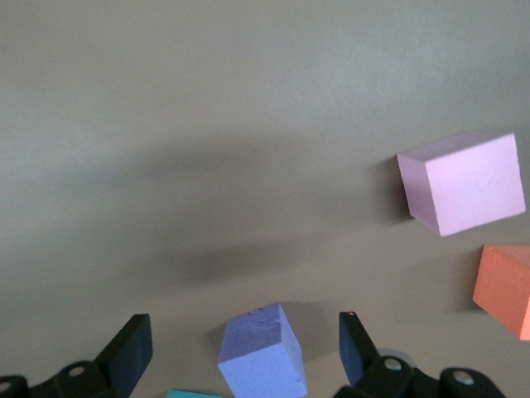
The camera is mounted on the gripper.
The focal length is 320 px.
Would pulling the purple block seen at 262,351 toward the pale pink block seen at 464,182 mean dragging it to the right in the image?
yes
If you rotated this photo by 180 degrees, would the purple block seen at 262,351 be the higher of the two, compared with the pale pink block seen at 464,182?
yes
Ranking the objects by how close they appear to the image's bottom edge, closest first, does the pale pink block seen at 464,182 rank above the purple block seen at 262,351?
no
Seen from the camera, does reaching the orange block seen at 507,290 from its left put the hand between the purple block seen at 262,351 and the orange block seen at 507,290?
yes
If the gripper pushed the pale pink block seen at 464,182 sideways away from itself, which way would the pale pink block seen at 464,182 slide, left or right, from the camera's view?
right
